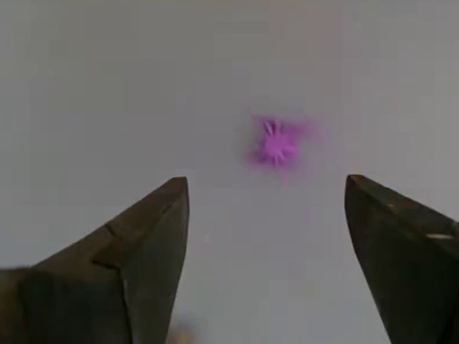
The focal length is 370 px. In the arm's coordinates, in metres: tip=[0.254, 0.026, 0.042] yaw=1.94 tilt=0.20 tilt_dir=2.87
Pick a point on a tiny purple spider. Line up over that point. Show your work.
Tiny purple spider: at (276, 152)
Spot straight below the gripper: (240, 158)
Offset right in the image ≈ 0.016 m
Offset up in the image ≈ 0.001 m
Image right, in the arm's axes = (cos(yaw), sin(yaw)) = (cos(1.94), sin(1.94)) = (-0.361, 0.933)
Image up, in the arm's axes = (-sin(yaw), cos(yaw)) = (-0.933, -0.361)
Move = offset right × image right + offset up × image up = 0.016 × (-0.361, 0.933) + 0.001 × (-0.933, -0.361) = (-0.007, 0.015) m
Target = tip + move = (0.254, 0.026) + (-0.007, 0.015) = (0.247, 0.041) m
Length of the move = √((-0.007)² + 0.015²) = 0.017 m
Lined up to begin with (within 0.02 m)? 0.017 < 0.02, so yes
